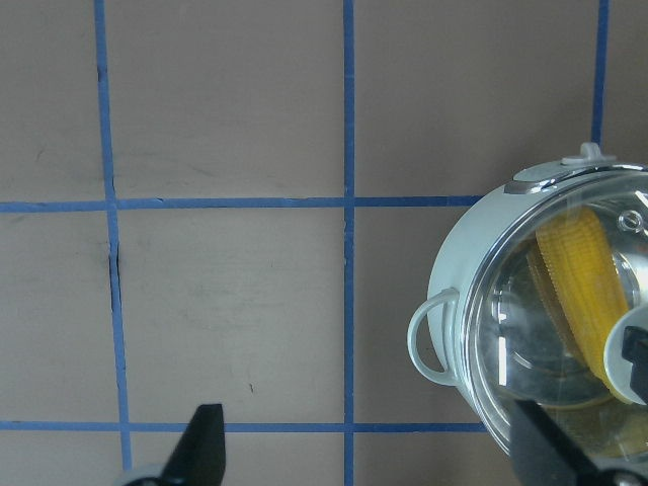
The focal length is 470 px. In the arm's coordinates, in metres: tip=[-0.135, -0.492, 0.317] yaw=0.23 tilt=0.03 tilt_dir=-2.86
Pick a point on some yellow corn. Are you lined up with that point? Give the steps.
Yellow corn: pixel (572, 242)
Where the gripper would land: (348, 267)
Gap right in the image ≈ 0.178 m
Gap up in the image ≈ 0.033 m
Image right, in the arm's axes = (cos(yaw), sin(yaw)) = (cos(0.23), sin(0.23)) = (0.974, 0.228)
Image up, in the arm's axes = (-sin(yaw), cos(yaw)) = (-0.228, 0.974)
Move = gap right × image right + gap up × image up = 0.178 × (0.974, 0.228) + 0.033 × (-0.228, 0.974) = (0.166, 0.073) m
Goal = tip + move = (-0.135, -0.492) + (0.166, 0.073) = (0.031, -0.419) m
Length of the move = √(0.166² + 0.073²) = 0.181 m
Lined up (within 0.02 m)? 0.181 ≥ 0.02, so no
